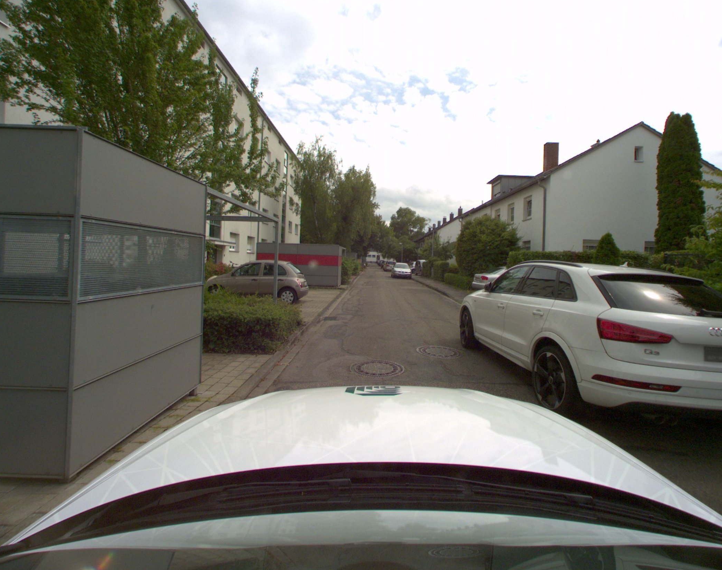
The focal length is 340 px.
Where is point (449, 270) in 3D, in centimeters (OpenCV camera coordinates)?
(666, -112, 2496)

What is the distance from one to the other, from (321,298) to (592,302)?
1094 cm

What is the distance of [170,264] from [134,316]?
59 centimetres

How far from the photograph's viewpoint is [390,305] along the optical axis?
37.2 ft

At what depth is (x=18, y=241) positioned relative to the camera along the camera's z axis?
226 cm

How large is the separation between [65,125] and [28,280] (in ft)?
3.39

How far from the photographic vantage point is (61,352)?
2259 mm

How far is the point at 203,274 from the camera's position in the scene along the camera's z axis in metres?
3.78

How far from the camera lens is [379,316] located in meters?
9.15

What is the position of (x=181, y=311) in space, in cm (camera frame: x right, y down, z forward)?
(-175, 24, 335)

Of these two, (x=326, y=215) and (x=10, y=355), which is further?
(x=326, y=215)

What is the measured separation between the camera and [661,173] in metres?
14.6

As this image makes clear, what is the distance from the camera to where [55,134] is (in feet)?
6.94

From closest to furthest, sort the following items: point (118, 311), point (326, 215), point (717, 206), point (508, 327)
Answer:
1. point (118, 311)
2. point (508, 327)
3. point (717, 206)
4. point (326, 215)

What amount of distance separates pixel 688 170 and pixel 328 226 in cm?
2830

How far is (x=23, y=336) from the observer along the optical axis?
2241 millimetres

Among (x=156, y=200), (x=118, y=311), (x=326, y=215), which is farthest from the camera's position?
(x=326, y=215)

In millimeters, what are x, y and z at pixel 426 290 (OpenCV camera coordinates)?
(3632, 236, 18549)

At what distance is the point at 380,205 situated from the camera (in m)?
50.7

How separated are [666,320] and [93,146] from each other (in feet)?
14.8

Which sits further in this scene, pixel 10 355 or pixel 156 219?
pixel 156 219

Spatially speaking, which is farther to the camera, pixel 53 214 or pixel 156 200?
pixel 156 200

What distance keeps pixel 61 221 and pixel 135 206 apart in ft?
1.67
